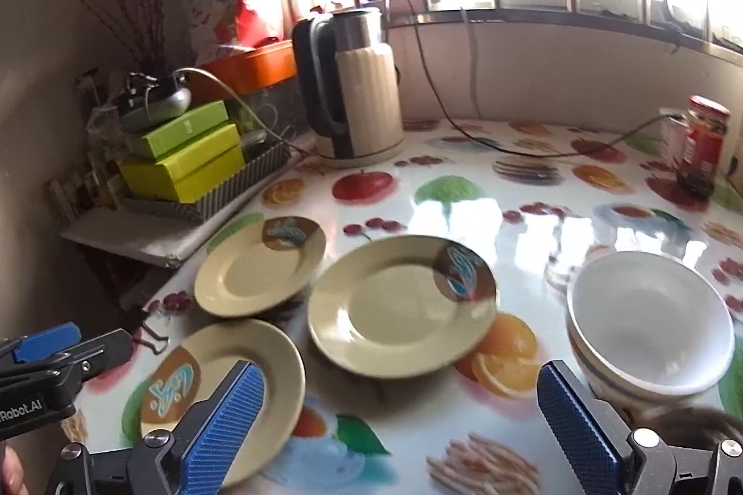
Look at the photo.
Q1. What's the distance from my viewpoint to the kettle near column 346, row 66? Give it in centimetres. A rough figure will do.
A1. 42

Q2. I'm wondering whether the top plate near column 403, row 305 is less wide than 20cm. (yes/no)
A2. Yes

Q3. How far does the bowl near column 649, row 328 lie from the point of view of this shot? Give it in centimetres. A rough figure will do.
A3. 18

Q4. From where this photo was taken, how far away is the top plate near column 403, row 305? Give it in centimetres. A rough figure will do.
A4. 27

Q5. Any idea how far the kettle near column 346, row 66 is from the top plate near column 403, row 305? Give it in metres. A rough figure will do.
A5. 0.34

